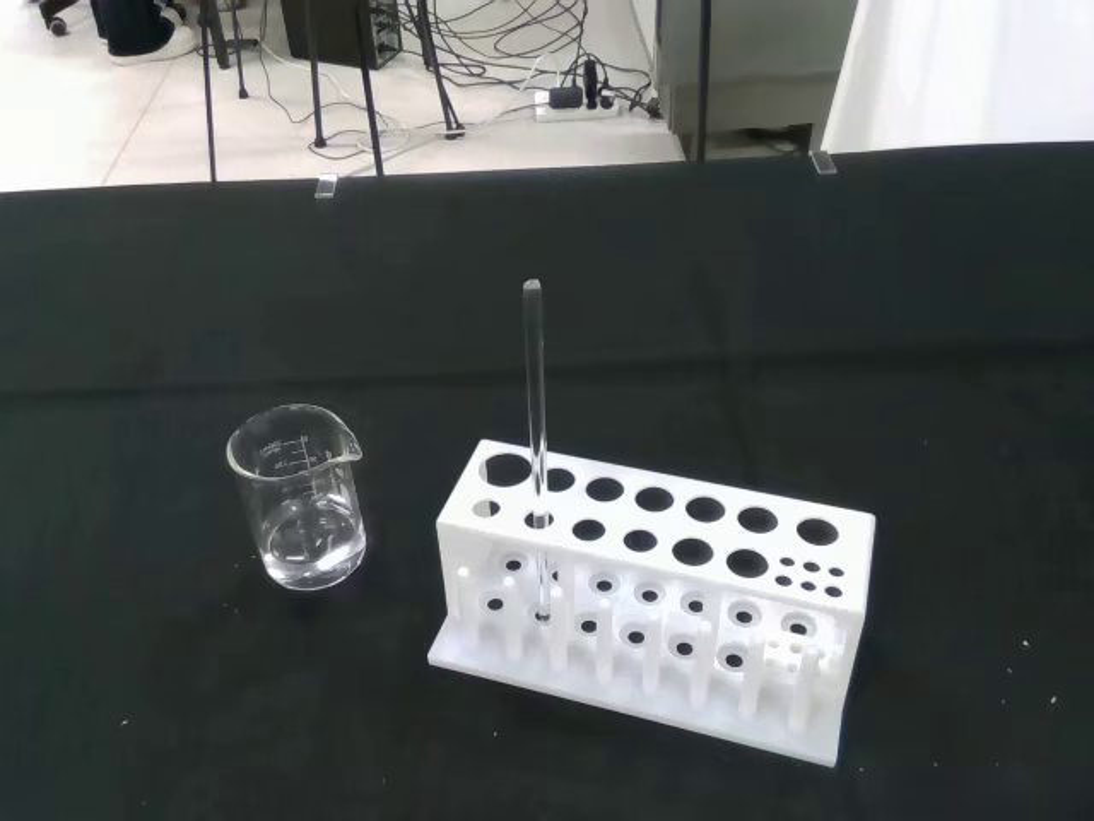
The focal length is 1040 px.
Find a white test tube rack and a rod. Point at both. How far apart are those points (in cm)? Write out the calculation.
White test tube rack: pixel (708, 602), depth ≈ 54.1 cm
Rod: pixel (534, 295), depth ≈ 45.4 cm
Gap in the image plane ≈ 17.4 cm
Depth gap = 54.1 - 45.4 = 8.7 cm
Straight-line distance = √(gap in the image plane² + depth gap²) = √(17.4² + 8.7²) = 19.5 cm
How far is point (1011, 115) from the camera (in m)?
1.351
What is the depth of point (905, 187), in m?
1.014
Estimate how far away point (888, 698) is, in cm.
57.8
